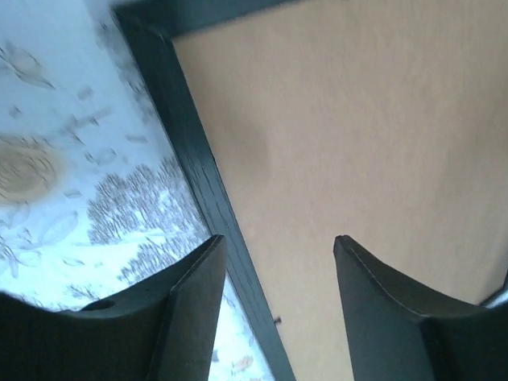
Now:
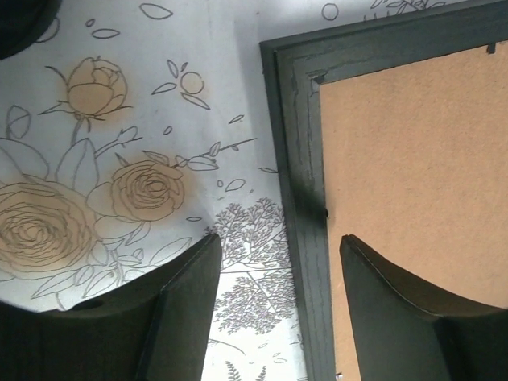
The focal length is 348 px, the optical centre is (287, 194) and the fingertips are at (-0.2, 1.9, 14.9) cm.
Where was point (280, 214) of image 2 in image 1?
[162, 179]
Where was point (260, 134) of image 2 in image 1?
[117, 105]
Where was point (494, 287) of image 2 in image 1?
[415, 222]
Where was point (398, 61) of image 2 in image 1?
[246, 7]
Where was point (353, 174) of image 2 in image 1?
[234, 126]
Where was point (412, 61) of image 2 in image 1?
[263, 6]
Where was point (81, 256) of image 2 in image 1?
out of view
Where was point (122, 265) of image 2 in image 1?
[12, 248]
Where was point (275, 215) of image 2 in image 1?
[158, 180]
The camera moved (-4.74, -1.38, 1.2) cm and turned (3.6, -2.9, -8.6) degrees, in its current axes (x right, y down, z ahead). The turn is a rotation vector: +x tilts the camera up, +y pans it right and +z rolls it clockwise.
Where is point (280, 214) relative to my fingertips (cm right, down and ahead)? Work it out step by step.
In image 1: (162, 179)
Lens distortion: small
With the camera's turn undone = (162, 179) rotated by (-3.6, 2.9, 8.6) degrees = (184, 184)
Disparity in x = 184 − 280 = -96 px
Pixels from centre = 184 − 287 = -103 px
Depth = (focal length × move right − pixels from centre × move ahead) ÷ disparity = (348 × (-4.74) − (-103) × 1.2) ÷ (-96) = (-1649.52 − (-123.6)) ÷ (-96) = -1525.92 ÷ (-96) = 15.9 cm
Right of the camera = (x − centre x) × depth ÷ focal length = (280 − 287) × 15.9 ÷ 348 = -0.3 cm
Down from the camera = (y − centre y) × depth ÷ focal length = (214 − 194) × 15.9 ÷ 348 = 0.9 cm
From the fingertips = (right, down, depth) − fingertips = (-0.3, 0.9, 15.9) − (-0.2, 1.9, 14.9) = (-0.1, -1.0, 1.0) cm
Between the fingers? maybe
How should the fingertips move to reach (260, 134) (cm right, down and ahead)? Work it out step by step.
In image 1: (117, 105)
Lens distortion: small
With the camera's turn undone = (117, 105) rotated by (-3.6, 2.9, 8.6) degrees = (154, 107)
Disparity in x = 154 − 260 = -106 px
Pixels from centre = 154 − 287 = -133 px
Depth = (focal length × move right − pixels from centre × move ahead) ÷ disparity = (348 × (-4.74) − (-133) × 1.2) ÷ (-106) = (-1649.52 − (-159.6)) ÷ (-106) = -1489.92 ÷ (-106) = 14.1 cm
Right of the camera = (x − centre x) × depth ÷ focal length = (260 − 287) × 14.1 ÷ 348 = -1.1 cm
Down from the camera = (y − centre y) × depth ÷ focal length = (134 − 194) × 14.1 ÷ 348 = -2.4 cm
From the fingertips = (right, down, depth) − fingertips = (-1.1, -2.4, 14.1) − (-0.2, 1.9, 14.9) = (-0.9, -4.3, -0.8) cm
Between the fingers? no
